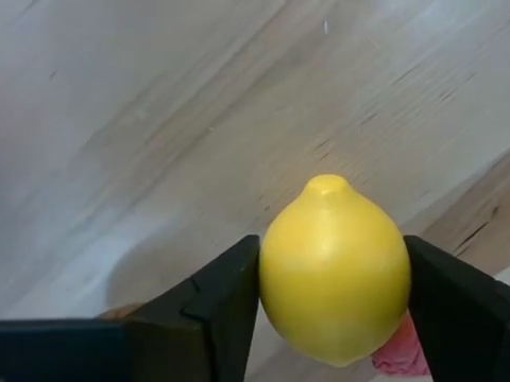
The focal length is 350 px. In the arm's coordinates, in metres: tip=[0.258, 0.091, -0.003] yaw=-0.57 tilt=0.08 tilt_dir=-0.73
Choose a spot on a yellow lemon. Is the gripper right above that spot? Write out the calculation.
Yellow lemon: pixel (334, 270)
Going straight down, the gripper lands at: (338, 254)
Gap right in the picture ≈ -0.005 m
Gap up in the picture ≈ 0.010 m, ignoring height (the point only appears below the landing spot because of the viewpoint)
Picture right, in the arm's axes = (cos(yaw), sin(yaw)) = (cos(-0.57), sin(-0.57)) = (0.842, -0.540)
Picture up, in the arm's axes = (-sin(yaw), cos(yaw)) = (0.540, 0.842)
Move = gap right · picture right + gap up · picture up = -0.005 · (0.842, -0.540) + 0.010 · (0.540, 0.842) = (0.001, 0.011) m
New position = tip + move = (0.258, 0.091) + (0.001, 0.011) = (0.259, 0.102) m
Distance to move = √(0.001² + 0.011²) = 0.011 m
Lined up (within 0.02 m)? 0.011 < 0.02, so yes
